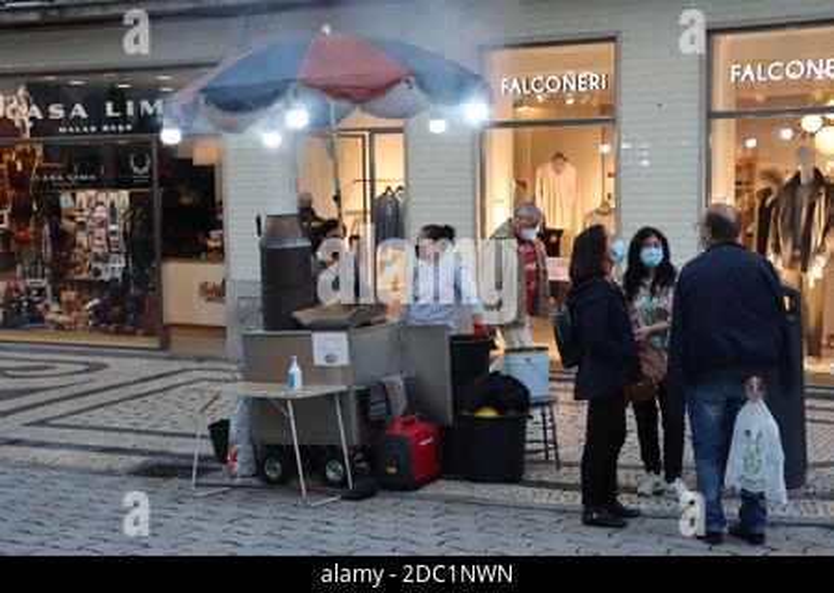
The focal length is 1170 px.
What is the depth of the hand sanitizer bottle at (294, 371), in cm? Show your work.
Edge pixels: (293, 355), (295, 391)
Actual size ≈ 22.6 cm
Size in pixels = √((295 - 293)² + (391 - 355)²) = 36 px
Depth = focal length × actual size / size in pixels = 1170 × 22.6 / 36 = 734.5 cm
